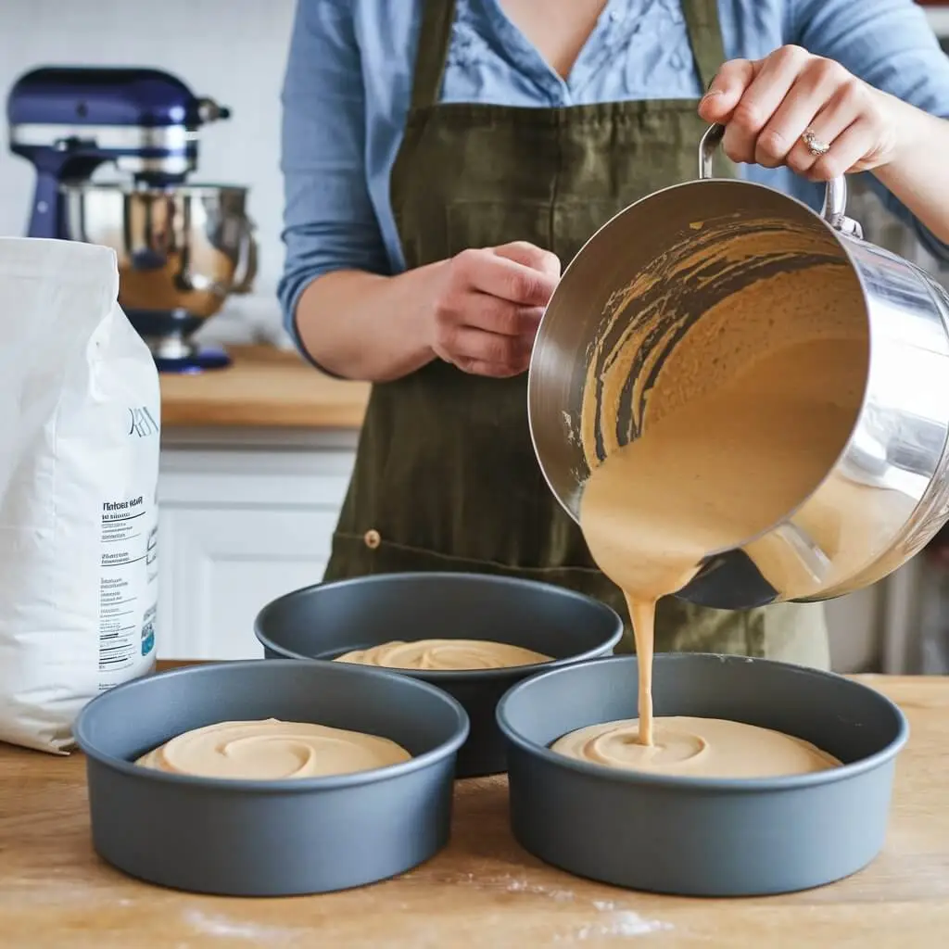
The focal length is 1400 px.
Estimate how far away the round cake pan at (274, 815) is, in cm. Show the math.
Edges: (77, 731), (469, 731)
Actual span ~ 20.7 cm
Span in the image = 469 - 77 = 392 px
Distance = focal length * actual span / span in the image = 1400 * 20.7 / 392 = 73.9 cm
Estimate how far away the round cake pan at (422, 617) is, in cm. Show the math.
Edges: (253, 628), (622, 628)
Actual span ~ 30.0 cm
Span in the image = 622 - 253 = 369 px
Distance = focal length * actual span / span in the image = 1400 * 30.0 / 369 = 113.8 cm
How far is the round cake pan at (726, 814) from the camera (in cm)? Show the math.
Edges: (499, 732), (907, 732)
Actual span ~ 21.9 cm
Span in the image = 907 - 499 = 408 px
Distance = focal length * actual span / span in the image = 1400 * 21.9 / 408 = 75.1 cm
